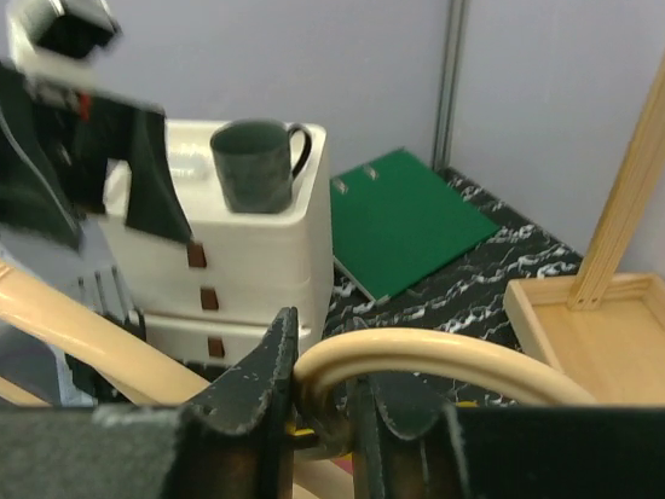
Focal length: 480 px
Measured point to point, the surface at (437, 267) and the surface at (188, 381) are 29.1 inches apart.
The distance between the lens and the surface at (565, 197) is 33.4 inches.
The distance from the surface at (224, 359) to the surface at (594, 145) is 26.3 inches.
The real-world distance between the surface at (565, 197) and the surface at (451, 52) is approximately 14.3 inches.
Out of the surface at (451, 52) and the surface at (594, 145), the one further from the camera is the surface at (451, 52).
